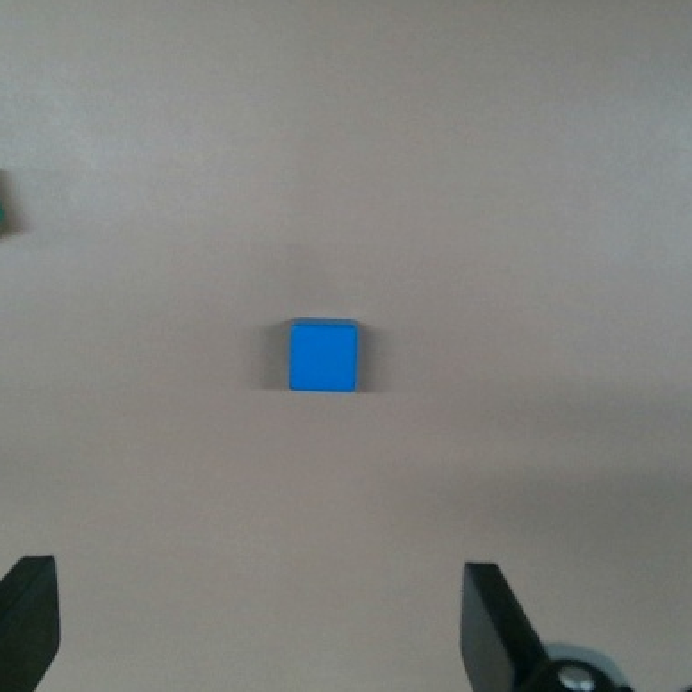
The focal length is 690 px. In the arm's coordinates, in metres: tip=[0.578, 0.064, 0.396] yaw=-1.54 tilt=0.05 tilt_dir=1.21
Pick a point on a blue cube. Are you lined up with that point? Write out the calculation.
Blue cube: pixel (325, 354)
Spot straight below the gripper: (318, 363)
Gap right in the picture ~ 0.006 m
Gap up in the picture ~ 0.007 m
Picture right, in the arm's axes = (cos(yaw), sin(yaw)) = (cos(-1.54), sin(-1.54)) = (0.031, -1.000)
Picture up, in the arm's axes = (-sin(yaw), cos(yaw)) = (1.000, 0.031)
Move = gap right * picture right + gap up * picture up = 0.006 * (0.031, -1.000) + 0.007 * (1.000, 0.031) = (0.007, -0.006) m
New position = tip + move = (0.578, 0.064) + (0.007, -0.006) = (0.585, 0.058) m
Length of the move = sqrt(0.007**2 + (-0.006)**2) = 0.009 m
Lined up (within 0.02 m)? 0.009 < 0.02, so yes
